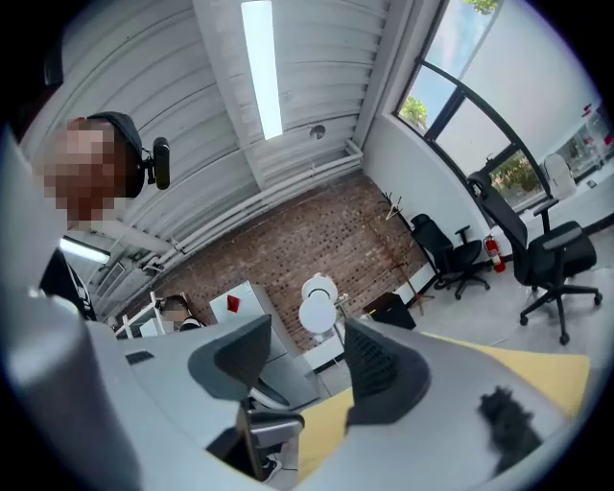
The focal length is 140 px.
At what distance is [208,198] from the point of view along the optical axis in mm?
1798

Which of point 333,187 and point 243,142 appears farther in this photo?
point 333,187

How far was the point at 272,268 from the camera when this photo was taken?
80.95 inches

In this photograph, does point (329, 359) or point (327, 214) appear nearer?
point (329, 359)

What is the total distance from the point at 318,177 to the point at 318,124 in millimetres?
806

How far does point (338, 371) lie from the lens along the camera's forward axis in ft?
4.809

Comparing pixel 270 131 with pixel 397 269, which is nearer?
pixel 270 131

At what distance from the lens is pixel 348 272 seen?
2070 millimetres

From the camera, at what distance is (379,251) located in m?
2.172

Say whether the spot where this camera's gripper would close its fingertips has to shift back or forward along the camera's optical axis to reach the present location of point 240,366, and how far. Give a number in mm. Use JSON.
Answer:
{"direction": "back", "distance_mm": 33}

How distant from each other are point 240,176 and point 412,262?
3023 mm

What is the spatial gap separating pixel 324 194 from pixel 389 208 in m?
1.209

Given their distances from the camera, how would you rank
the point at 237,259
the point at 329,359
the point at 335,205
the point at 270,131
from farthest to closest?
1. the point at 335,205
2. the point at 237,259
3. the point at 329,359
4. the point at 270,131

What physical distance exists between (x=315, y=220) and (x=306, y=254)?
58.2cm

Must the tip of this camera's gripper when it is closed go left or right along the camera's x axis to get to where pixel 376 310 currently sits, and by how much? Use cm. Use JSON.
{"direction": "right", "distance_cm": 77.7}

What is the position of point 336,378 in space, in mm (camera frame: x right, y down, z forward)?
(305, 1582, 1349)

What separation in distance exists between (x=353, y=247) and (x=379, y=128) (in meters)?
1.975

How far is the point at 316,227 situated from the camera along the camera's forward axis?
224.6cm

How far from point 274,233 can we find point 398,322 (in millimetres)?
2080

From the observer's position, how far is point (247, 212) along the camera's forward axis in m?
1.995

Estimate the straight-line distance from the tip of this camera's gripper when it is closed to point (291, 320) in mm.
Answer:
2035

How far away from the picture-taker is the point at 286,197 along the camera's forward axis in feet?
7.442

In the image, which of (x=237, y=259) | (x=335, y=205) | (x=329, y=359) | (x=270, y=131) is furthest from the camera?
(x=335, y=205)

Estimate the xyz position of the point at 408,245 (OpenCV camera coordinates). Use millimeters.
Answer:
(1688, -18, 2221)

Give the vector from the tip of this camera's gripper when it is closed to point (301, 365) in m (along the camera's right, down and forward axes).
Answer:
(-0.094, 1.290, 1.233)

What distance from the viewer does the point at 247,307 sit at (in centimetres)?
133.0

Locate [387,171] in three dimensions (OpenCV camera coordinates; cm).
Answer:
(131.3, -129.0, 214.7)
